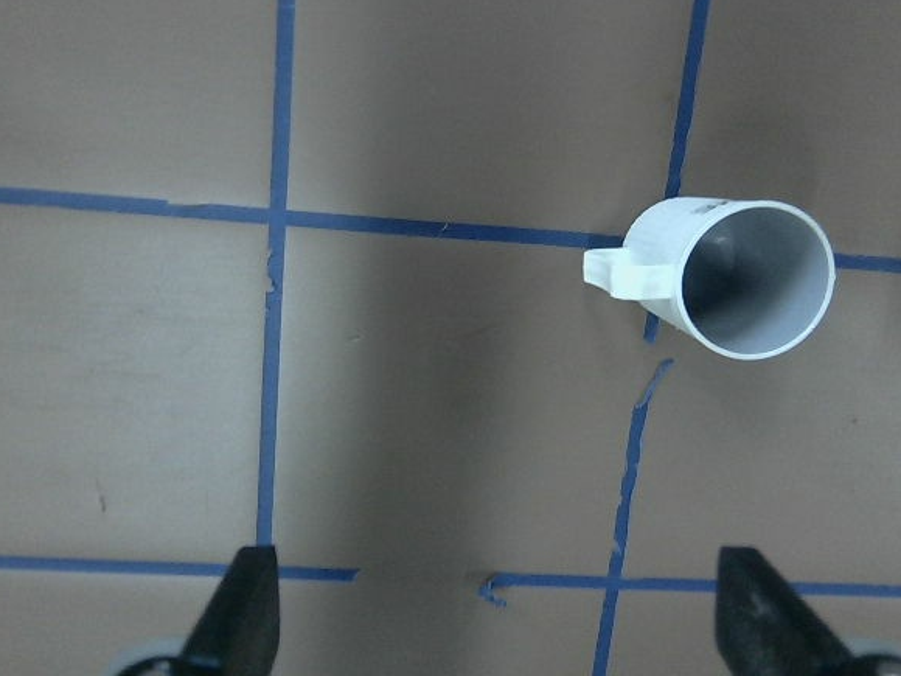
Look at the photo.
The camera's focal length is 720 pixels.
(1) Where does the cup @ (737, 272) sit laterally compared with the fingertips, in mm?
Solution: Best guess: 174 millimetres to the right.
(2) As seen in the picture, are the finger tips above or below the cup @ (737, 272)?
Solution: In the picture, the finger tips are below the cup @ (737, 272).
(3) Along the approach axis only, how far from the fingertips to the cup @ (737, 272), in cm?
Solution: 30.0 centimetres along the approach axis.
